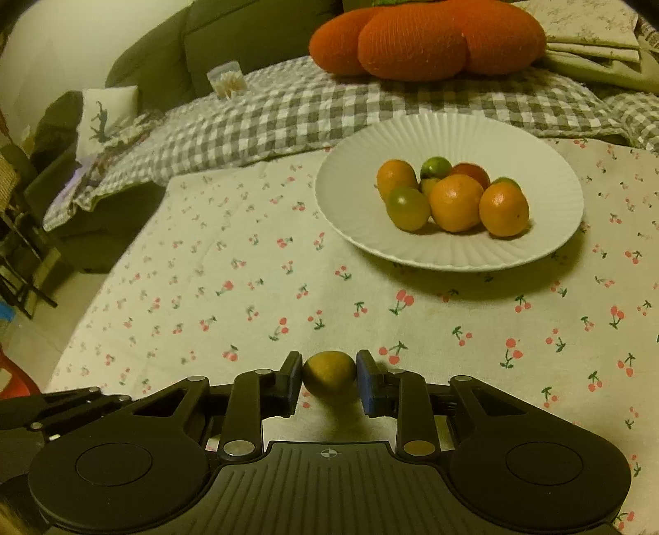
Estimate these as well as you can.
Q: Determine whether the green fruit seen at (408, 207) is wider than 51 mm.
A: No.
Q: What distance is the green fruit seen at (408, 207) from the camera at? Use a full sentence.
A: The estimated depth of the green fruit seen at (408, 207) from the camera is 196 mm.
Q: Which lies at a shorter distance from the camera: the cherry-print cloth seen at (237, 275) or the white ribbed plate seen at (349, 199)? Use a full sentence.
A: Of the white ribbed plate seen at (349, 199) and the cherry-print cloth seen at (237, 275), the one nearer the lens is the white ribbed plate.
